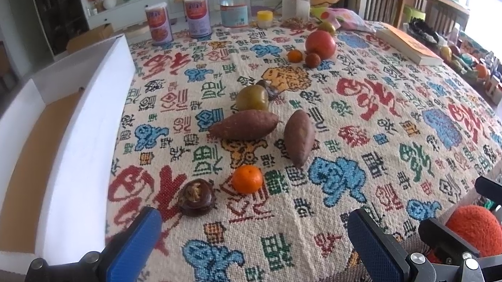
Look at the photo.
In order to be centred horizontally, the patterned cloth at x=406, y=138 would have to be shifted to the left.
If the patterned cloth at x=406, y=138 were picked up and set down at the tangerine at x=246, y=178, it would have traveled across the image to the left.
